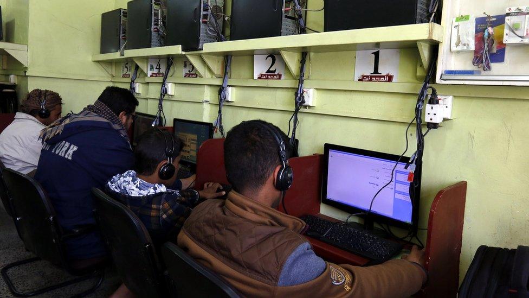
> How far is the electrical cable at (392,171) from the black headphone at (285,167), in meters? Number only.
0.65
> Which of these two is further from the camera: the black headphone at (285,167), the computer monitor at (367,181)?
computer monitor
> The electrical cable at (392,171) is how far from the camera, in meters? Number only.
2.21
